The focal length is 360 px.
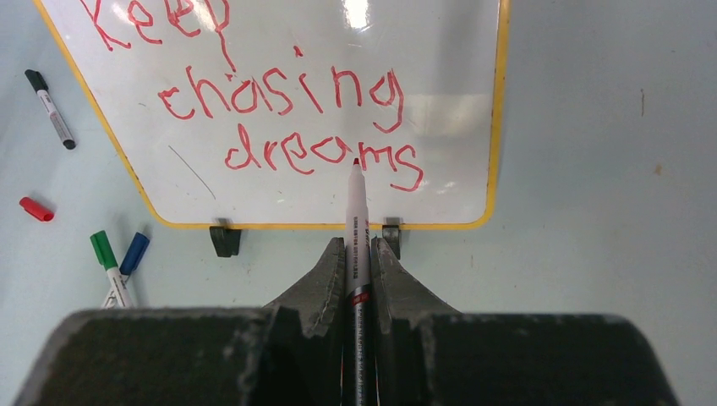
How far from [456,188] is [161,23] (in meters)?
0.225

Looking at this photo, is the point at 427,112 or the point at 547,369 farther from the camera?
the point at 427,112

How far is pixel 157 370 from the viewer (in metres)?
0.031

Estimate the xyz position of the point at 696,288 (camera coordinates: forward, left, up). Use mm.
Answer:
(257, -239, -60)

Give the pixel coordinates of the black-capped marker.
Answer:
(51,110)

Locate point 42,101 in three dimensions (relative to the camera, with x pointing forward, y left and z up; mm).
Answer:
(435, 386, 124)

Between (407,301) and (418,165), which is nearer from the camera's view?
(407,301)

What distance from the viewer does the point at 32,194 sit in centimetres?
41.3

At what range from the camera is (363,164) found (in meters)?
0.266

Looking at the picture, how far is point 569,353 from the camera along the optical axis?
0.106 ft

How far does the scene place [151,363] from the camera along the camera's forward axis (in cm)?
3.2

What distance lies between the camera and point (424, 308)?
78 mm

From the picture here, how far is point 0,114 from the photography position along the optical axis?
1.502 feet

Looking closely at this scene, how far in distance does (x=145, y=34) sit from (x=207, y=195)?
129mm

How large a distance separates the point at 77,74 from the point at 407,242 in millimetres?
282

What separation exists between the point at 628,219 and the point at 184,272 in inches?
15.15

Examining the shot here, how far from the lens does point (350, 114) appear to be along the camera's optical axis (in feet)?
0.802

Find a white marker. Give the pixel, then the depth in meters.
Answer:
(357, 203), 0.154 meters

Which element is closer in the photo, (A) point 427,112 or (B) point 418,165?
(A) point 427,112
